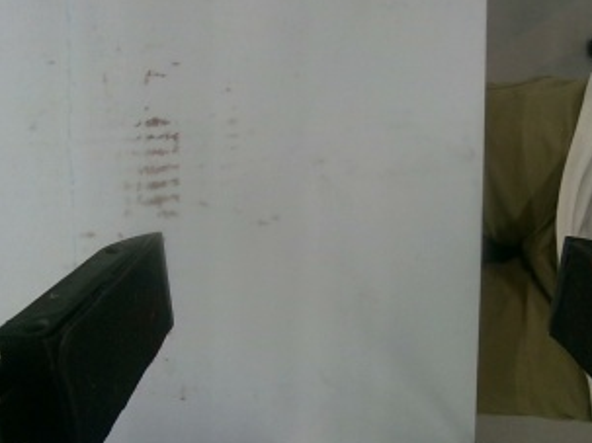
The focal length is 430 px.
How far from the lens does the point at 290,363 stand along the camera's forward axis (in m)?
0.32

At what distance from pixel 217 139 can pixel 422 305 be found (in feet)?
0.64

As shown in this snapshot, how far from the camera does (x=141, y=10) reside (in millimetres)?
305

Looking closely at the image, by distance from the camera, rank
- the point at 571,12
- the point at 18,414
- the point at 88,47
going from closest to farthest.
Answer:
the point at 18,414, the point at 88,47, the point at 571,12

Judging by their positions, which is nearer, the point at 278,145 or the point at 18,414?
the point at 18,414

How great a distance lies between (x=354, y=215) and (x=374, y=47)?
0.12m

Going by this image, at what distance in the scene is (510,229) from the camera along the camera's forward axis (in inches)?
17.06

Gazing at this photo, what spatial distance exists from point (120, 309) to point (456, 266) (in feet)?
0.92

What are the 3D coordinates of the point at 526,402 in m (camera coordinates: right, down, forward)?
(0.219, 0.173, 0.389)

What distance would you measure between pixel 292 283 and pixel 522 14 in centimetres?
115.4

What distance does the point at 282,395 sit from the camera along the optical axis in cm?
31.6

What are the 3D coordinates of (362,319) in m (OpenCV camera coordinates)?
(0.050, 0.073, 0.314)

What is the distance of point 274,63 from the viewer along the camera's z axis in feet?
1.01

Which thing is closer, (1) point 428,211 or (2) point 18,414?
(2) point 18,414

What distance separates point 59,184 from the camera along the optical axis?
0.31m

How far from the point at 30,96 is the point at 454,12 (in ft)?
1.02

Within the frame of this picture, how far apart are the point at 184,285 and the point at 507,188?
0.33 m

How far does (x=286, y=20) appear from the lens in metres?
0.31

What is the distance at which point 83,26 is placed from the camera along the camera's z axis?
1.000 feet

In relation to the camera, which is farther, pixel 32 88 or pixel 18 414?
pixel 32 88

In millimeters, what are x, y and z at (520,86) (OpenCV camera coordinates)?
(218, -131, 400)

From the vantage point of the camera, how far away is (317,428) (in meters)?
0.32

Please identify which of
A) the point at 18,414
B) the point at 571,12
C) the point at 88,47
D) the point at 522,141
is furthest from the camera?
the point at 571,12
